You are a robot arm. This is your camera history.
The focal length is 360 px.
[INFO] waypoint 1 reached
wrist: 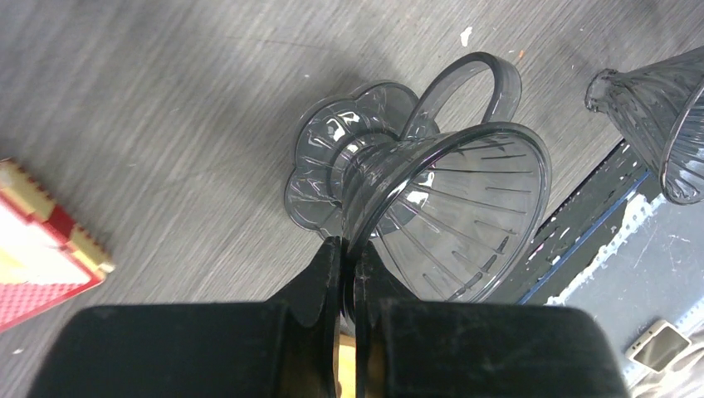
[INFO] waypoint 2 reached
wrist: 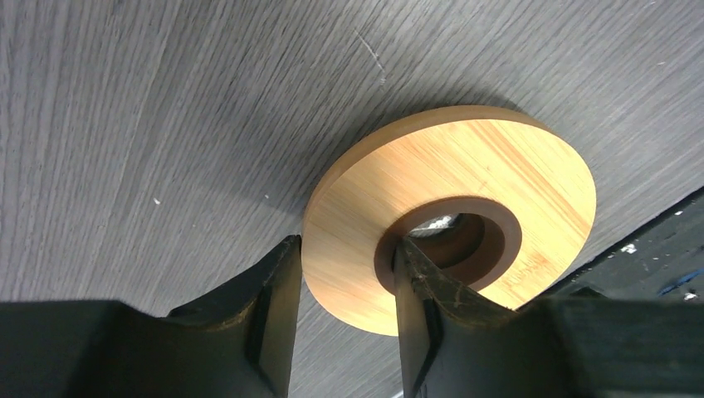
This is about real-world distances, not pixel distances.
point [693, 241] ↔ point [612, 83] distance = 13 cm.
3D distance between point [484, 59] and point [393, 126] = 4 cm.
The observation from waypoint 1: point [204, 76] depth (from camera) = 17 cm.
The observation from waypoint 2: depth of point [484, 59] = 12 cm.
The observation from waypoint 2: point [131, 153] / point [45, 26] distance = 5 cm.
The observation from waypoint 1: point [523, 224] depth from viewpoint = 16 cm.
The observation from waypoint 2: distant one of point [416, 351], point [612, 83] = Point [612, 83].
